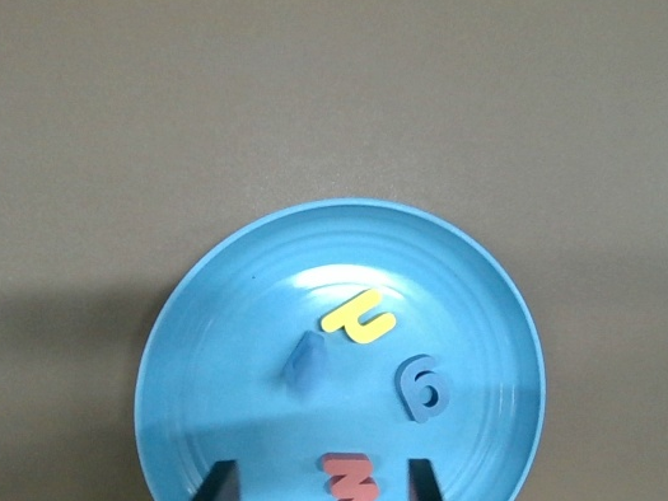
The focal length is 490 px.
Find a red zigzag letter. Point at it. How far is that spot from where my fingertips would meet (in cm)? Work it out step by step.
Where the fingertips would meet: pixel (322, 479), depth ≈ 16.4 cm
Red zigzag letter: pixel (354, 486), depth ≈ 25.1 cm
Forward = object depth − fingertip depth = 25.1 − 16.4 = 8.7 cm
Right of the fingertips ≈ 1.1 cm
Down from the fingertips ≈ 3.5 cm
Distance = √(forward² + right² + down²) = √(8.7² + 1.1² + 3.5²) = 9.4 cm
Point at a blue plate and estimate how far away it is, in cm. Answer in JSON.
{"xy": [218, 397], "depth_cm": 23.8}
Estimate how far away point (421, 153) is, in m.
0.25
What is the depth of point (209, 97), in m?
0.23
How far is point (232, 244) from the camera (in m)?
0.22
